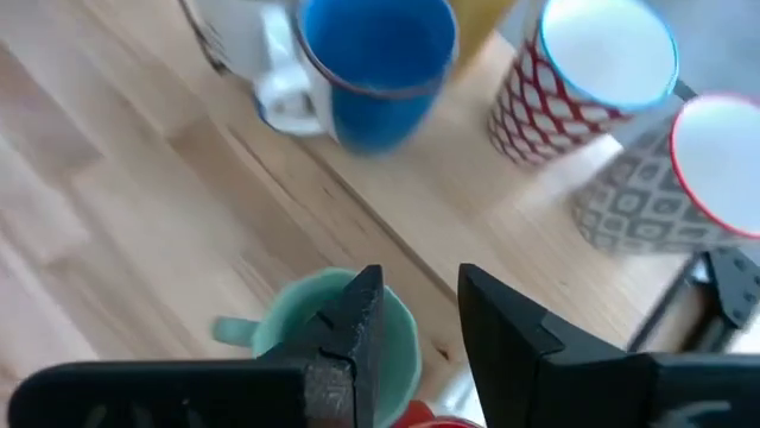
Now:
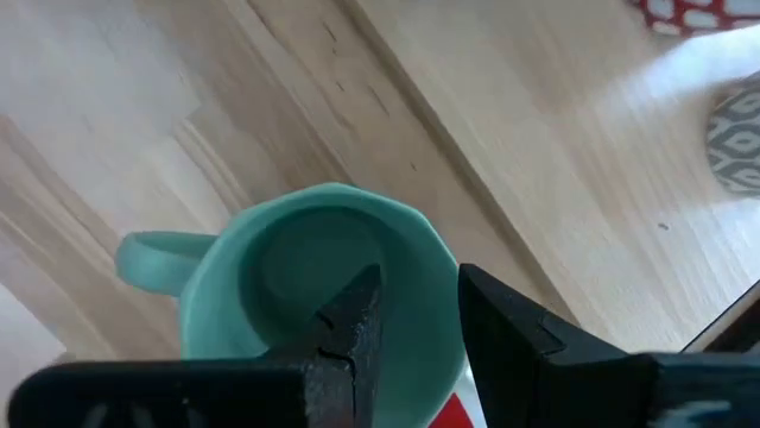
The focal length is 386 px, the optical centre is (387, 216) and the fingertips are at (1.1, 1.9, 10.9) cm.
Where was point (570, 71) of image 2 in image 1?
[473, 194]
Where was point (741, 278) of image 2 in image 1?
[635, 313]
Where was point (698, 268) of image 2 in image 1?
[599, 309]
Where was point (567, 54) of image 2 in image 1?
[467, 184]
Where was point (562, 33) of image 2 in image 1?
[463, 174]
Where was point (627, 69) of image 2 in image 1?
[511, 188]
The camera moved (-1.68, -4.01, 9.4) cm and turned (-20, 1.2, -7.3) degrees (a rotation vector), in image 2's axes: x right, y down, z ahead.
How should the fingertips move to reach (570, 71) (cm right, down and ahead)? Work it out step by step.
In image 1: (473, 194)
Lens distortion: small
Without the rotation = (473, 194) rotated by (20, -1.2, 7.3) degrees = (482, 63)
Shift in x = 482 - 570 = -88 px
Pixels from centre = 482 - 387 = 95 px
Depth = (focal length * move right - pixels from centre * move ahead) / shift = (386 * (-1.68) - 95 * 9.4) / (-88) = (-648.48 - 893) / (-88) = -1541.48 / (-88) = 17.5 cm
Right of the camera = (x - centre x) * depth / focal length = (570 - 387) * 17.5 / 386 = 8.3 cm
Down from the camera = (y - centre y) * depth / focal length = (71 - 216) * 17.5 / 386 = -6.6 cm
Offset = (right, down, depth) - fingertips = (8.3, -6.6, 17.5) - (1.1, 1.9, 10.9) = (7.2, -8.5, 6.6) cm
Would closing now pinch that exact spot? no
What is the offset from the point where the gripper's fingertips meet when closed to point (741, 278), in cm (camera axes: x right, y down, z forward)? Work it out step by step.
In image 1: (635, 313)
Lens distortion: small
Without the rotation = (635, 313) rotated by (20, -1.2, 7.3) degrees = (610, 205)
Shift in x = 610 - 741 = -131 px
Pixels from centre = 610 - 387 = 223 px
Depth = (focal length * move right - pixels from centre * move ahead) / shift = (386 * (-1.68) - 223 * 9.4) / (-131) = (-648.48 - 2096.2) / (-131) = -2744.68 / (-131) = 21.0 cm
Right of the camera ~ 19.5 cm
Down from the camera ~ 3.4 cm
Offset = (right, down, depth) - fingertips = (19.5, 3.4, 21.0) - (1.1, 1.9, 10.9) = (18.4, 1.5, 10.1) cm
Would closing now pinch that exact spot? no
